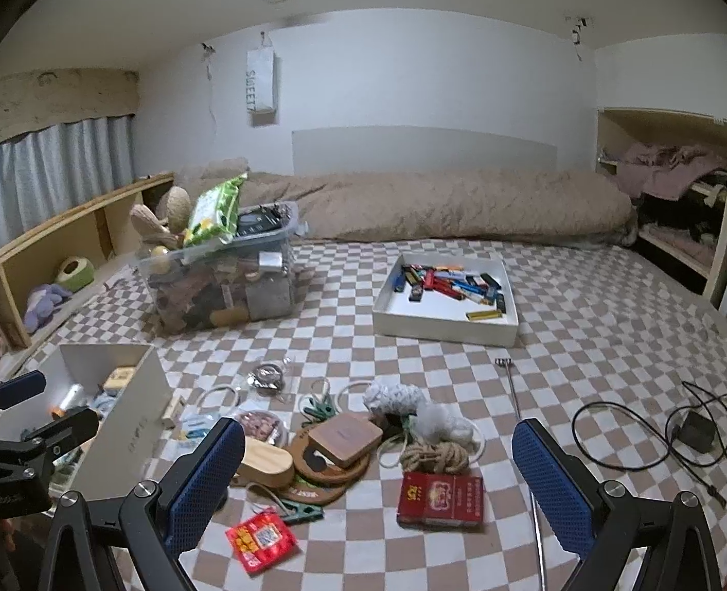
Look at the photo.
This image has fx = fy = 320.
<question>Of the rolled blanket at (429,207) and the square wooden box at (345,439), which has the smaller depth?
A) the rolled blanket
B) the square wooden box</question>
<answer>B</answer>
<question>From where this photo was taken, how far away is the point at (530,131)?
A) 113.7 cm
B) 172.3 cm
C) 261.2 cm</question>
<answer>A</answer>
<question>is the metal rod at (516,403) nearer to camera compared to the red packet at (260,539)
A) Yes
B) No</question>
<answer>B</answer>
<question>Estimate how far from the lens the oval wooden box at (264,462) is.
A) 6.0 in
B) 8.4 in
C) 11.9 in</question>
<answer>C</answer>
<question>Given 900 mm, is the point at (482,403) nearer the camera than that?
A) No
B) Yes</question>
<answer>B</answer>
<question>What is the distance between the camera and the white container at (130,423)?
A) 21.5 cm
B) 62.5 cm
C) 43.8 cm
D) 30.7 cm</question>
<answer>D</answer>
